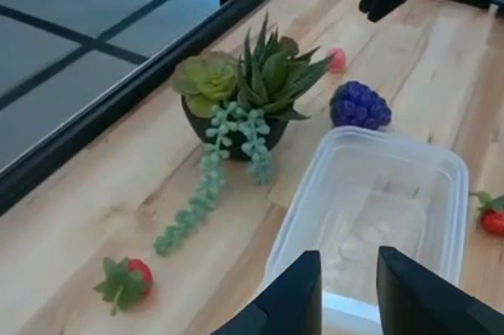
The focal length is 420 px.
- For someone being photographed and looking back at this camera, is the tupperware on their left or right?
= left
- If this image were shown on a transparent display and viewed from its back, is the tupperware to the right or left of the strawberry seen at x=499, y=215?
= right
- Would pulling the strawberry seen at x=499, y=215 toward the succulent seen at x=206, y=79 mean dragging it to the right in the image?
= no
